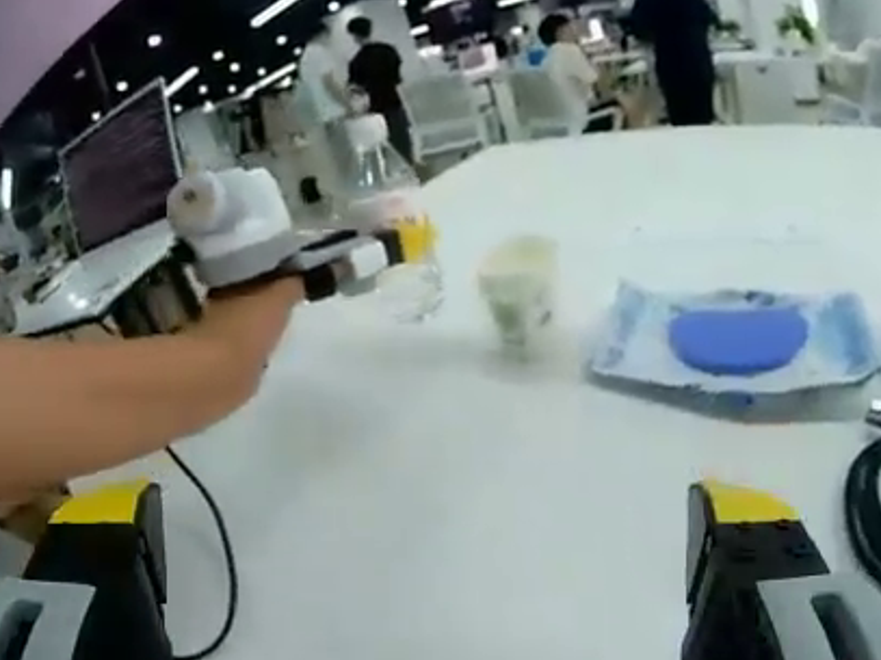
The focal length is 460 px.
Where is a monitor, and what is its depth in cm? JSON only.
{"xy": [122, 169], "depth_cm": 64.3}
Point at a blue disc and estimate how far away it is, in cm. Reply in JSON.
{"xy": [743, 342], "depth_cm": 25.8}
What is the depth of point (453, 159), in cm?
295.2
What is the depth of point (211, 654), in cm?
18.0
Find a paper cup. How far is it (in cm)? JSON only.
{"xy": [518, 275], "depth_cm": 32.0}
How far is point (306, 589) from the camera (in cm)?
21.7
